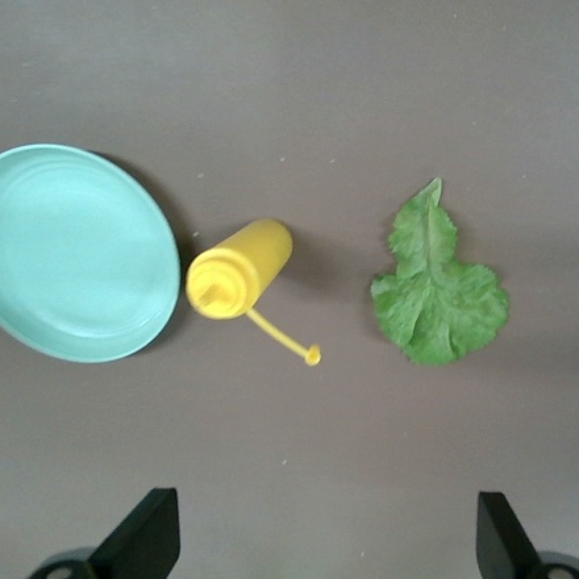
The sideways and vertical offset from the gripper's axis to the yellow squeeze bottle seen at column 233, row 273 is 2.8 in to the left and 2.7 in up.
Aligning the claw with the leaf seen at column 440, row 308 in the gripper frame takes 3.2 in to the right and 1.3 in up.
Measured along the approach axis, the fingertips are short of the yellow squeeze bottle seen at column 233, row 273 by 6.6 in.
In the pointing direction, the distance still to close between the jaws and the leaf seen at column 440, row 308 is 12.2 in.
